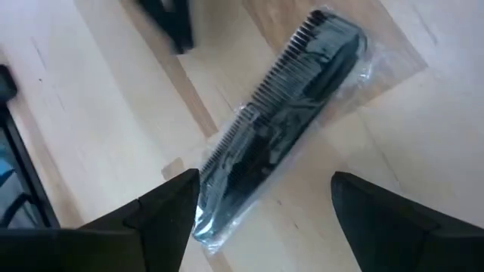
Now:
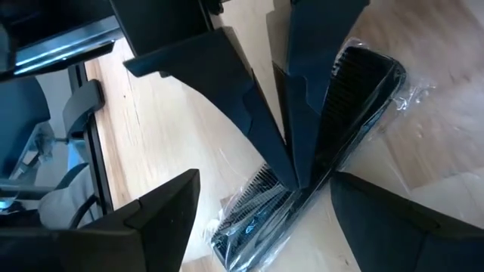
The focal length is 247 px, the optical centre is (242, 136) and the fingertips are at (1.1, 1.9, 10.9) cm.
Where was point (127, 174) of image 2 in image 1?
[59, 164]
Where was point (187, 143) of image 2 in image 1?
[120, 121]
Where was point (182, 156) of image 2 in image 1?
[117, 136]
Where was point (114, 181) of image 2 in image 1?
[46, 174]
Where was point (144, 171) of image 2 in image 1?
[77, 157]
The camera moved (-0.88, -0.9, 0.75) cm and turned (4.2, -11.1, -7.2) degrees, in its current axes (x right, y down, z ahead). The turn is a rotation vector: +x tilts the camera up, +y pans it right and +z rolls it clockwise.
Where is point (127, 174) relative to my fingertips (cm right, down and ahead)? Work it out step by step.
Match in image 1: (59, 164)
Lens distortion: small
Without the rotation = (59, 164) rotated by (-4.2, 11.1, 7.2) degrees = (121, 160)
Disparity in y = 160 - 174 = -14 px
Pixels from centre = 160 - 136 = 24 px
Depth = (focal length · move down - pixels from centre · move ahead) / disparity = (247 · (-0.9) - 24 · 0.75) / (-14) = (-222.3 - 18) / (-14) = -240.3 / (-14) = 17.2 cm
Right of the camera = (x - centre x) · depth / focal length = (127 - 242) · 17.2 / 247 = -8.0 cm
Down from the camera = (y - centre y) · depth / focal length = (174 - 136) · 17.2 / 247 = 2.6 cm
Offset = (right, down, depth) - fingertips = (-8.0, 2.6, 17.2) - (1.1, 1.9, 10.9) = (-9.1, 0.7, 6.3) cm
Between the fingers? no
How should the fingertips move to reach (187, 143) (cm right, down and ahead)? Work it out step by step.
Match in image 1: (120, 121)
Lens distortion: small
Without the rotation = (120, 121) rotated by (-4.2, 11.1, 7.2) degrees = (177, 128)
Disparity in y = 128 - 143 = -15 px
Pixels from centre = 128 - 136 = -8 px
Depth = (focal length · move down - pixels from centre · move ahead) / disparity = (247 · (-0.9) - (-8) · 0.75) / (-15) = (-222.3 - (-6)) / (-15) = -216.3 / (-15) = 14.4 cm
Right of the camera = (x - centre x) · depth / focal length = (187 - 242) · 14.4 / 247 = -3.2 cm
Down from the camera = (y - centre y) · depth / focal length = (143 - 136) · 14.4 / 247 = 0.4 cm
Offset = (right, down, depth) - fingertips = (-3.2, 0.4, 14.4) - (1.1, 1.9, 10.9) = (-4.3, -1.5, 3.5) cm
Between the fingers? no
